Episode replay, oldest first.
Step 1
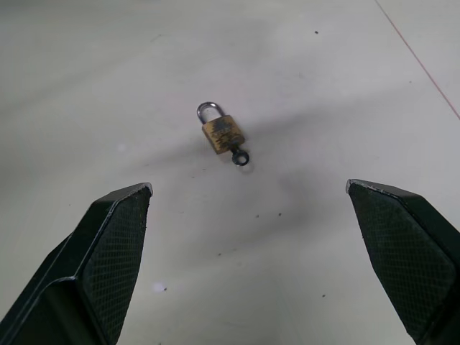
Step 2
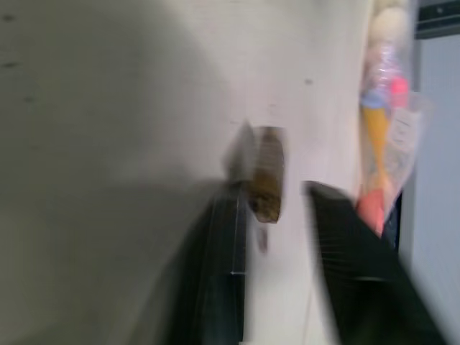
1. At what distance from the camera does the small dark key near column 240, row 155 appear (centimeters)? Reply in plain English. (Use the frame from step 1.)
Its depth is about 20.1 centimetres.
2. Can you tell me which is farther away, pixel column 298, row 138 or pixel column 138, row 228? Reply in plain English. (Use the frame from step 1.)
That would be pixel column 298, row 138.
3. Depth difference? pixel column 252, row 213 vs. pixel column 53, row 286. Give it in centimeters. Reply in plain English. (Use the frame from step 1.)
My estimate is 12.8 centimetres.
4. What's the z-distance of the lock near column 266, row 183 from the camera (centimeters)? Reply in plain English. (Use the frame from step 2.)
It's about 9.4 centimetres away.
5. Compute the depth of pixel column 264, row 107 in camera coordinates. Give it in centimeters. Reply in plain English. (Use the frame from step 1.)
Approximately 22.0 centimetres.
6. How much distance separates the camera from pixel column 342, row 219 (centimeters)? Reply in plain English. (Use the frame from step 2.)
Somewhere near 7.4 centimetres.
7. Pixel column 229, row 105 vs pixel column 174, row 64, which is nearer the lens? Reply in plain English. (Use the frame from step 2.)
pixel column 174, row 64
